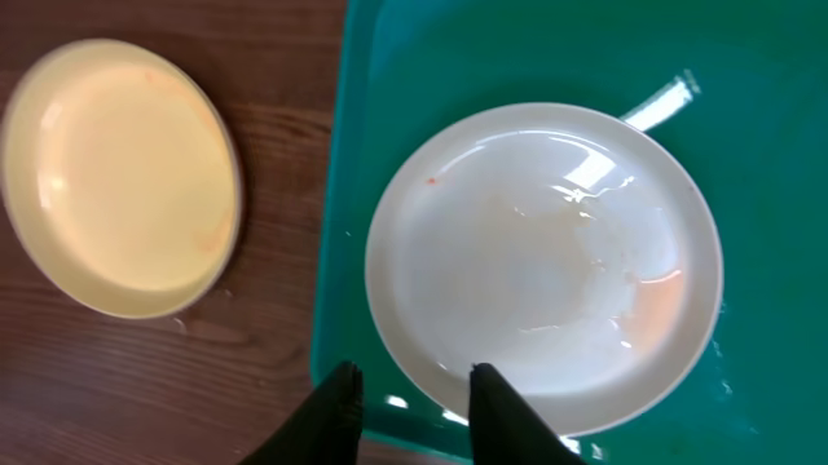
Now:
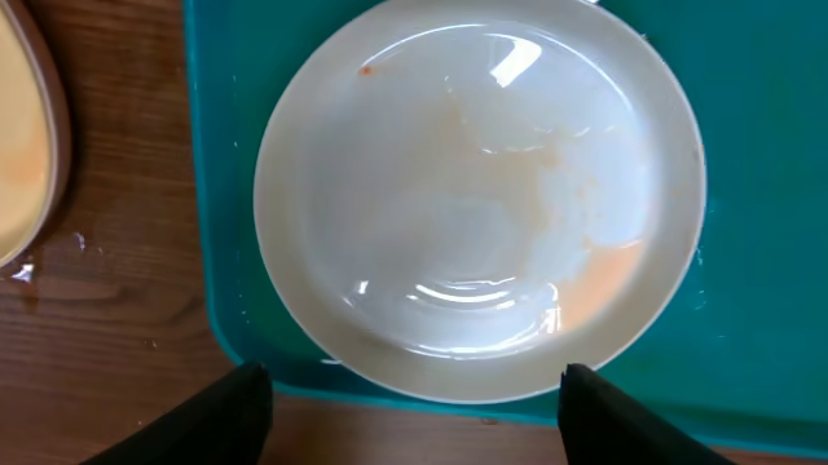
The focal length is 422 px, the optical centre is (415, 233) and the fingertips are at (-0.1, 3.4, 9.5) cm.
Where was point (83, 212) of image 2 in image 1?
[237, 275]
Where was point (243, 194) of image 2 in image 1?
[350, 270]
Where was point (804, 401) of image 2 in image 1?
out of view
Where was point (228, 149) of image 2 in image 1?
[342, 236]
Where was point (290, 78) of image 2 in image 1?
[387, 183]
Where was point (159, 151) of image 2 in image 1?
[295, 236]
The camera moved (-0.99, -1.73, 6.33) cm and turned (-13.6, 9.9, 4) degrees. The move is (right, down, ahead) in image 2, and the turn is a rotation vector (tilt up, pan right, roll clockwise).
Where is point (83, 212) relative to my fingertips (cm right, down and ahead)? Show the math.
In image 1: (237, 275)
Lens distortion: small
Without the rotation = (237, 275) rotated by (13.6, -9.9, -4) degrees = (143, 190)
Disparity in x = 143 - 83 = 60 px
Pixels from centre = 143 - 415 = -272 px
Depth = (focal length × move right - pixels from centre × move ahead) / disparity = (422 × (-0.99) - (-272) × 6.33) / 60 = (-417.78 - (-1721.76)) / 60 = 1303.98 / 60 = 21.7 cm
Right of the camera ≈ -17.3 cm
Down from the camera ≈ -1.1 cm
From the fingertips = (right, down, depth) - fingertips = (-17.3, -1.1, 21.7) - (-0.1, 3.4, 9.5) = (-17.2, -4.5, 12.2) cm
Would closing now pinch that exact spot? no
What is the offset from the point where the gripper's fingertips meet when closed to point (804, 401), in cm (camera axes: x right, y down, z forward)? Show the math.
In image 1: out of view, so can't triangulate
Estimated depth ≈ 23.0 cm
Right of the camera ≈ 21.5 cm
Down from the camera ≈ 9.3 cm
From the fingertips = (right, down, depth) - fingertips = (21.5, 9.3, 23.0) - (-0.1, 3.4, 9.5) = (21.6, 5.9, 13.5) cm
Would closing now pinch that exact spot? no
